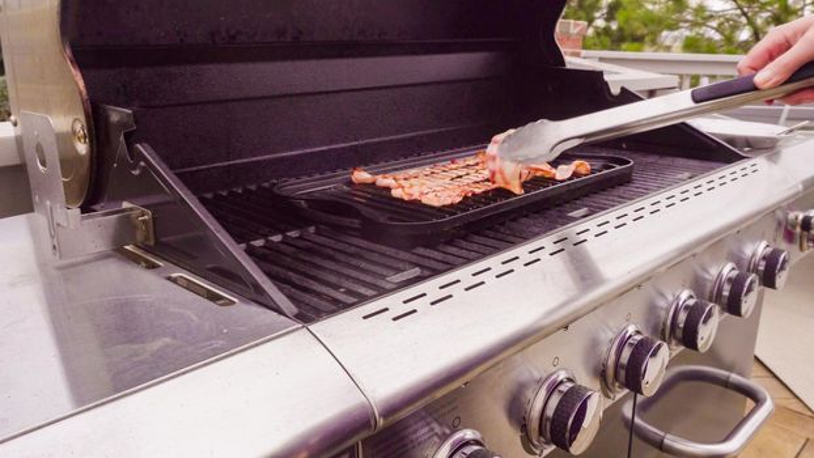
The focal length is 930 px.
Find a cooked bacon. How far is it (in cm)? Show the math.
Pixel: (466, 176)
Opposite edges: (356, 183), (589, 165)
Size in the image = sqrt((589 - 356)^2 + (183 - 165)^2) = 234 px
Physical size: about 29.9 cm
Depth = focal length * physical size / size in the image = 930 * 29.9 / 234 = 118.8 cm
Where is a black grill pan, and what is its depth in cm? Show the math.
Pixel: (440, 219)
Opposite edges: (275, 193), (628, 179)
Size in the image = sqrt((628 - 275)^2 + (193 - 179)^2) = 353 px
Physical size: about 40.9 cm
Depth = focal length * physical size / size in the image = 930 * 40.9 / 353 = 107.8 cm
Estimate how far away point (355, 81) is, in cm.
134.0
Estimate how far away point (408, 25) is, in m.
1.41
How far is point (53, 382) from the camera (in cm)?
72.8
